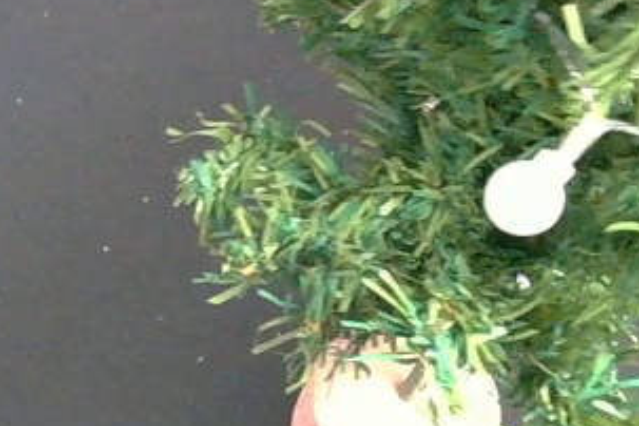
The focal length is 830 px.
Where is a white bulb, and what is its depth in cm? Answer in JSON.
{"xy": [526, 192], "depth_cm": 17.1}
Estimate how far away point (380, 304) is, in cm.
18.7
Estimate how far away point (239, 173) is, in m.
0.231
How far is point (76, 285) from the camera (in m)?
0.450
